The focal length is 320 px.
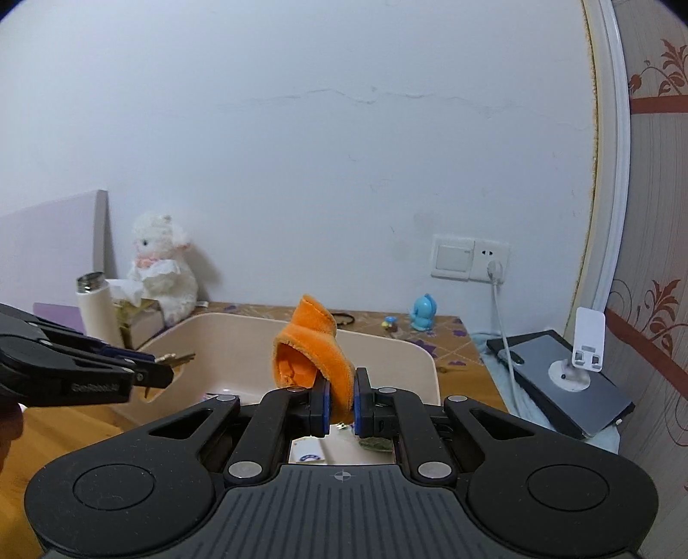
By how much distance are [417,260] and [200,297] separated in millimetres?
505

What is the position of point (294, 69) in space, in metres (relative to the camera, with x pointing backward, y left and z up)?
(-0.511, 0.092, 0.461)

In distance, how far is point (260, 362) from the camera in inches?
15.68

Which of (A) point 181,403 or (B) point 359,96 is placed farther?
(B) point 359,96

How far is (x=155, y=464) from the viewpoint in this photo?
0.172 feet

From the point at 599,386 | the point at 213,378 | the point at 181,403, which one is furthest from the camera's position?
the point at 599,386

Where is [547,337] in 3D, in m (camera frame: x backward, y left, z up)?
(-0.645, -0.487, -0.084)

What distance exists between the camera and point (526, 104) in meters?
0.498

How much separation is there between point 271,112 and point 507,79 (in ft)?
1.626

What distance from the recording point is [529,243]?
2.030ft

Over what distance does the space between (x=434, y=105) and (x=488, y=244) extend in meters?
0.309

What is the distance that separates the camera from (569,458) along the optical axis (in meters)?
0.051

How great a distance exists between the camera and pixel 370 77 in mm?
512

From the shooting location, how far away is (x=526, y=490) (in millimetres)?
46

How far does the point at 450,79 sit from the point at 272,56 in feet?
1.182

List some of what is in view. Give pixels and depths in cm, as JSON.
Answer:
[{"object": "white stand", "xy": [580, 348], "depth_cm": 45.1}, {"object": "dark tablet", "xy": [548, 358], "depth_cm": 57.2}]

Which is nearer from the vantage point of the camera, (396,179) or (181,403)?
(181,403)

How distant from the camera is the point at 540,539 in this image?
0.110 ft
